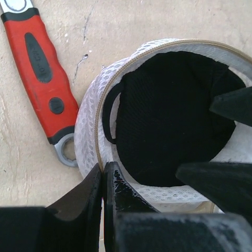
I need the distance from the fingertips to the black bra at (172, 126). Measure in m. about 0.065 metres
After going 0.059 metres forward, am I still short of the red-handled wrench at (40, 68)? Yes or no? yes
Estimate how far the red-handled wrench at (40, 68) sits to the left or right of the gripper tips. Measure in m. 0.055 metres left
